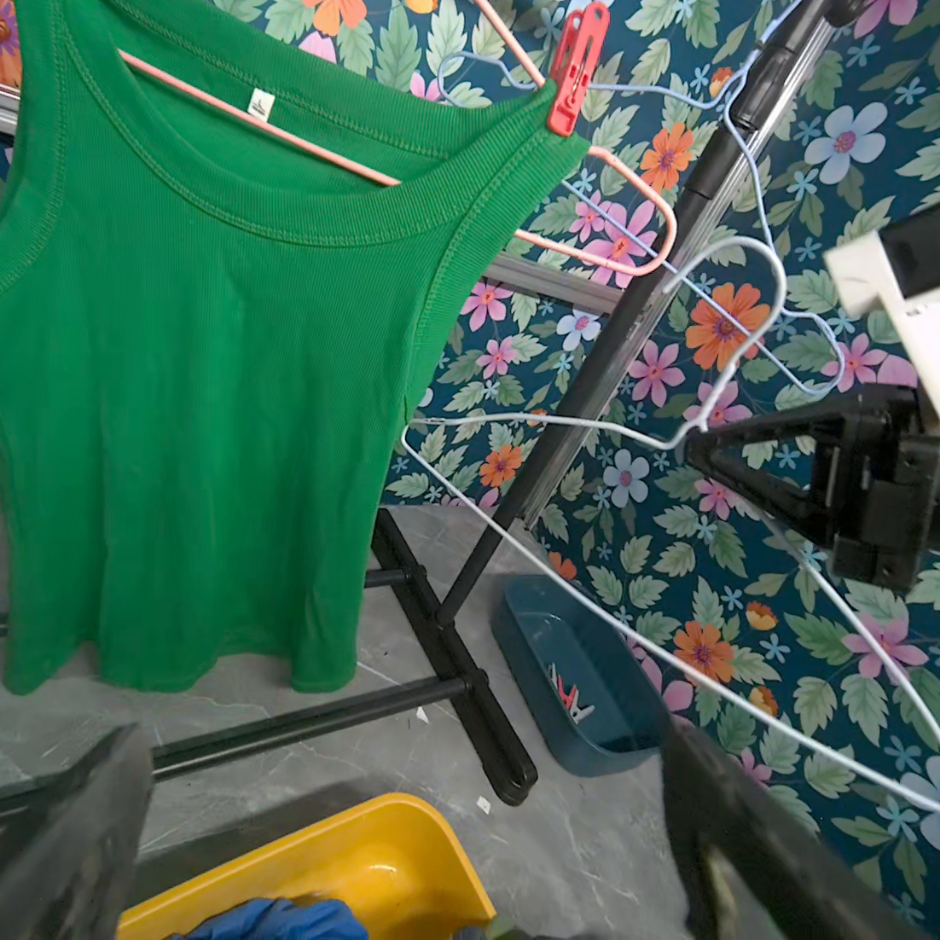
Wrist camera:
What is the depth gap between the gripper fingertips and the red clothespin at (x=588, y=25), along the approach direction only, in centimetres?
29.8 cm.
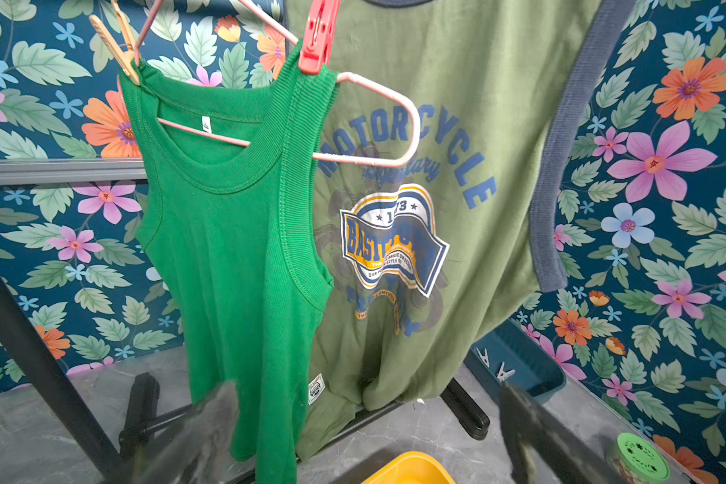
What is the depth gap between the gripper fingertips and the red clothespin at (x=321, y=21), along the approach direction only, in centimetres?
14.2 cm.
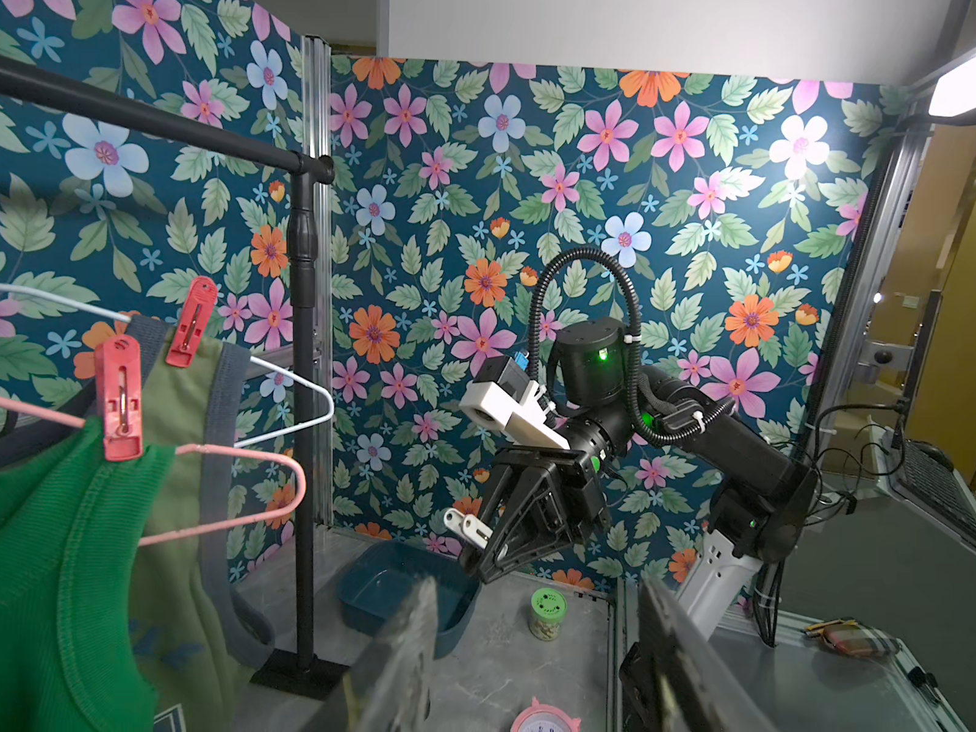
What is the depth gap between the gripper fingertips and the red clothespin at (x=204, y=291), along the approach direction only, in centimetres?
19.0 cm.
